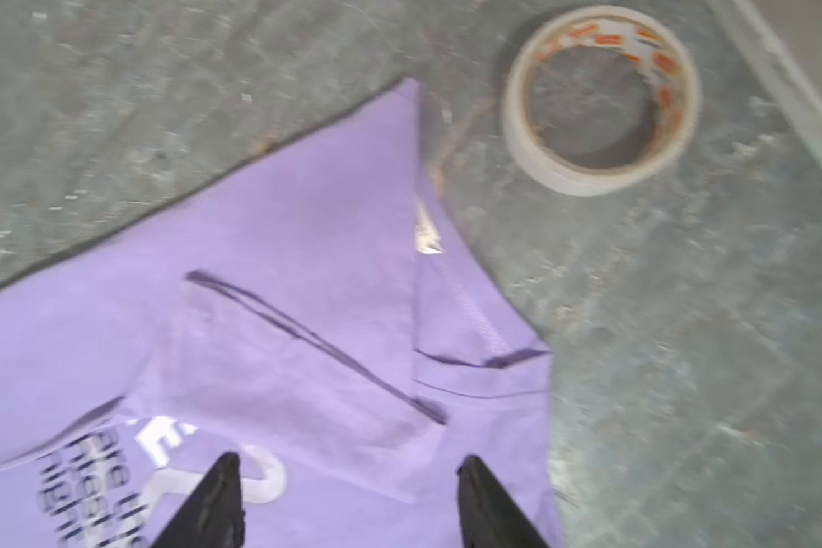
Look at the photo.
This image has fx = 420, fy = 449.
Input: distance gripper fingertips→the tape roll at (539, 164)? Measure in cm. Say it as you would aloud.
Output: eighteen centimetres
